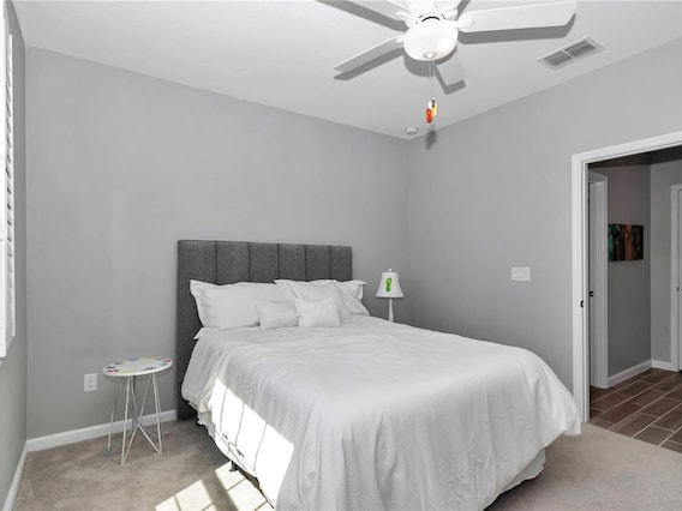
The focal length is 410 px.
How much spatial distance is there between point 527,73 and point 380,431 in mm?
2893

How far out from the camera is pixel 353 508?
1.50 m

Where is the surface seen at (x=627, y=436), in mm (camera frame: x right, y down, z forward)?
(2070, 1306, 2915)

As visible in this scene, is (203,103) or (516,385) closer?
(516,385)

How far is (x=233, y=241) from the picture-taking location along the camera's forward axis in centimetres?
357

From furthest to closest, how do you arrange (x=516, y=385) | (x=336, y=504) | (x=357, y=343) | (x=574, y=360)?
(x=574, y=360) → (x=357, y=343) → (x=516, y=385) → (x=336, y=504)

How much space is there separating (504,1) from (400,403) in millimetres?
2189

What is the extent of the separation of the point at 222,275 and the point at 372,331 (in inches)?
53.0

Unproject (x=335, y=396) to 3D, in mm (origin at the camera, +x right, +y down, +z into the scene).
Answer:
(-20, 572, 1671)

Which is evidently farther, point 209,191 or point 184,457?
point 209,191

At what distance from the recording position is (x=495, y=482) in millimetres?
1925

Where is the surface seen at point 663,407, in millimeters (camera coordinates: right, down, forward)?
(2775, 1307, 3463)

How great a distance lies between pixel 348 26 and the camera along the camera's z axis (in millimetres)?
2529

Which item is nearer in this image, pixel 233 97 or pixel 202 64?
pixel 202 64

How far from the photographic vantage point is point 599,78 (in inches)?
119

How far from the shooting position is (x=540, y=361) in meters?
2.30

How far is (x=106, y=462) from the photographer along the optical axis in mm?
2617

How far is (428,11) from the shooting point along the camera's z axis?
1809 mm

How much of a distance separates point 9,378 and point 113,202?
139 cm

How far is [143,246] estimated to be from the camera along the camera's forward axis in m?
3.19

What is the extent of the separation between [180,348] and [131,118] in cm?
180

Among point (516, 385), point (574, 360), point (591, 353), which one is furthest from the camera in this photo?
point (591, 353)

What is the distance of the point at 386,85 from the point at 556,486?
9.88ft
